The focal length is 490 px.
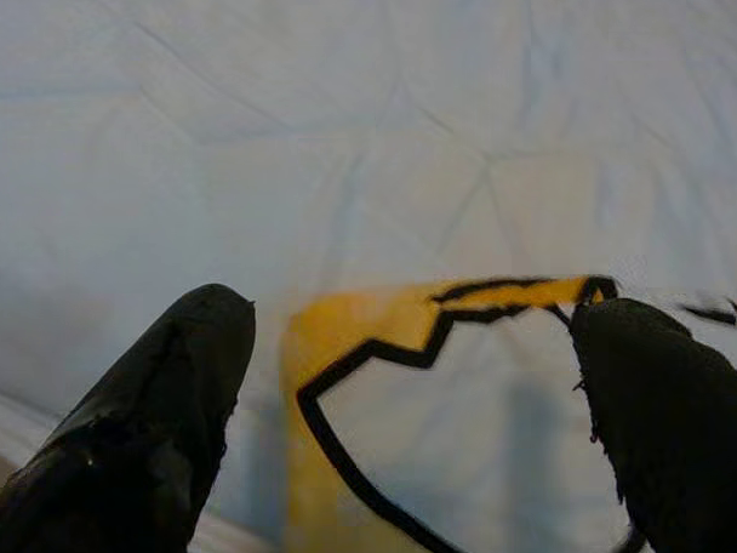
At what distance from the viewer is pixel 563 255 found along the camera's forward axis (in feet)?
0.593

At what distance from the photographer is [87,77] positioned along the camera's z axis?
0.577ft

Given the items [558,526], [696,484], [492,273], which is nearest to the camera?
[696,484]

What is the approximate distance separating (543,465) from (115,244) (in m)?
0.147

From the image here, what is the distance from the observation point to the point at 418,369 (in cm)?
15.2

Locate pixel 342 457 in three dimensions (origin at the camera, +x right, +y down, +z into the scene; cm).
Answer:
(-0.8, 5.3, 14.4)

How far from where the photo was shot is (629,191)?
0.665 ft

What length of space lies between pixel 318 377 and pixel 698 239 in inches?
6.47

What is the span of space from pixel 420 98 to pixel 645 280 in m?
0.114

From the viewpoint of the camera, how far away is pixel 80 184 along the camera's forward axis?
0.162 metres

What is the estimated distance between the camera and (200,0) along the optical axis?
20.0 centimetres

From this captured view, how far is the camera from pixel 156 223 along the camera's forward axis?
0.162m

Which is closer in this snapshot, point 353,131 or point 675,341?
point 675,341

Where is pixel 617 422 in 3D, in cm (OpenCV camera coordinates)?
(4.2, 2.5, 8.3)

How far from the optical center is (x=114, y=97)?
17.5cm

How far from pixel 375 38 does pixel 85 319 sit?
0.523 feet

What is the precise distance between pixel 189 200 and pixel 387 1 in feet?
0.441

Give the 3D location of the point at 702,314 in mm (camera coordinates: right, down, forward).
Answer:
(120, 14, 174)

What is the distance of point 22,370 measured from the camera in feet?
0.515

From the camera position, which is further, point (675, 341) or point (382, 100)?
point (382, 100)

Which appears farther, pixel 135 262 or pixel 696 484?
pixel 135 262

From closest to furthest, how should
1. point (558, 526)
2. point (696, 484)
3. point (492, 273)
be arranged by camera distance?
point (696, 484)
point (558, 526)
point (492, 273)

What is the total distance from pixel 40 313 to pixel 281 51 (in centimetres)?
13.1
